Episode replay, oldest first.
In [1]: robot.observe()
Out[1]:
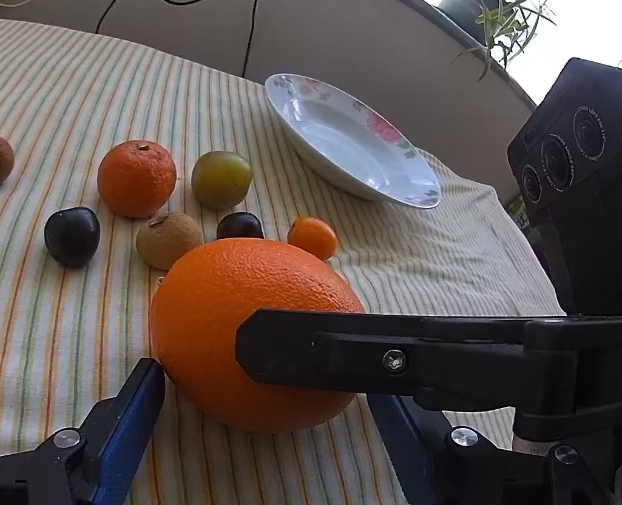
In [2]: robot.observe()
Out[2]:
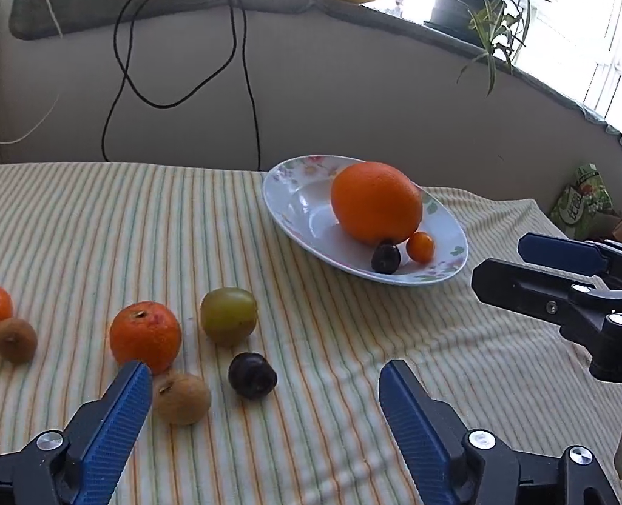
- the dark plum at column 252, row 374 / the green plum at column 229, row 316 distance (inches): 1.4
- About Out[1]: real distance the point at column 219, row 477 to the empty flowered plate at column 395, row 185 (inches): 10.6
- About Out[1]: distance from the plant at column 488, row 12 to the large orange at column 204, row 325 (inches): 24.3
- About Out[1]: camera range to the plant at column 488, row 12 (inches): 17.7
